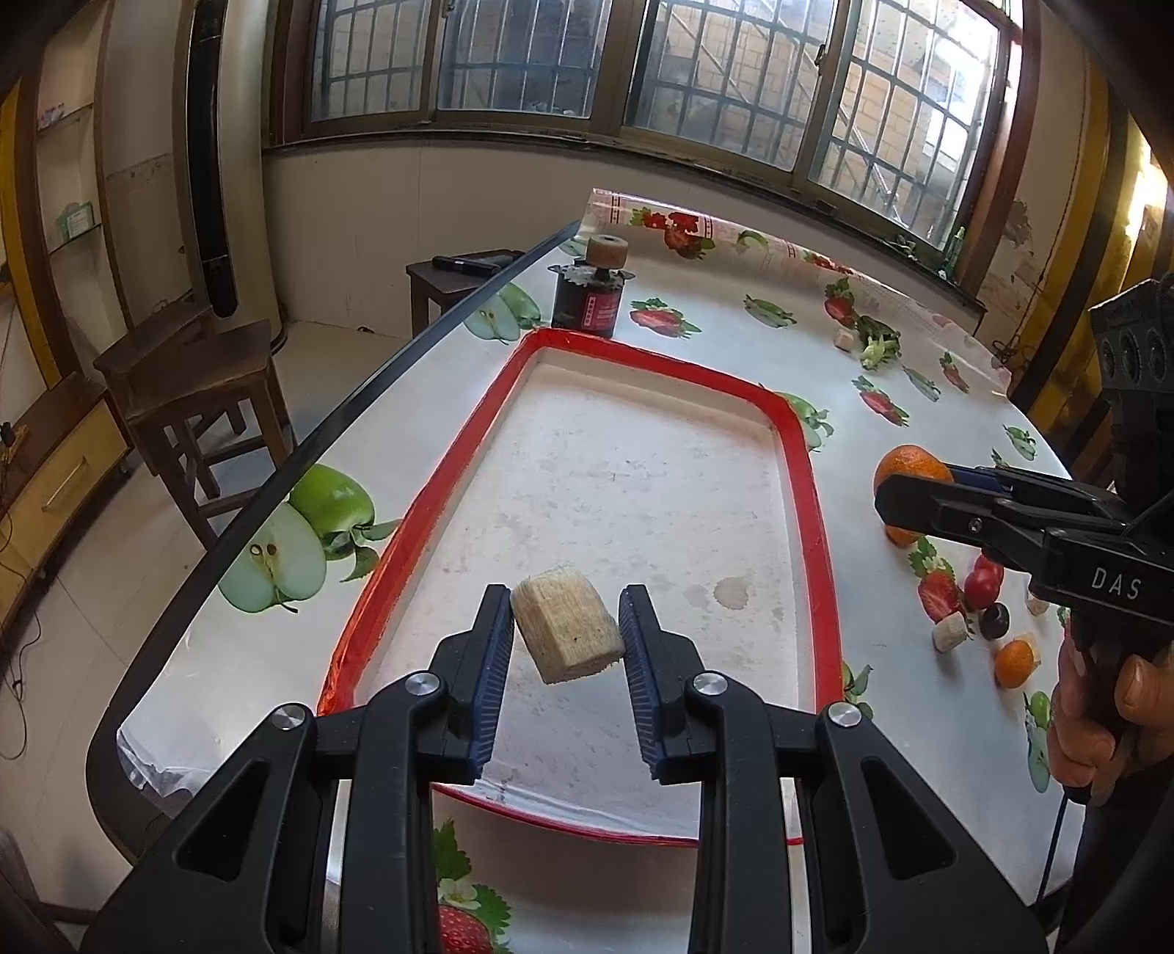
Input: Is it the red-rimmed tray or the pale beige chunk that's closer to the camera?
A: the red-rimmed tray B: the pale beige chunk
Output: B
Input: Across, is the pale beige chunk bigger than 1 cm?
A: No B: Yes
Output: B
Input: What's the range from the camera to the orange located at column 907, row 459?
A: 3 cm B: 7 cm C: 13 cm D: 26 cm
Output: C
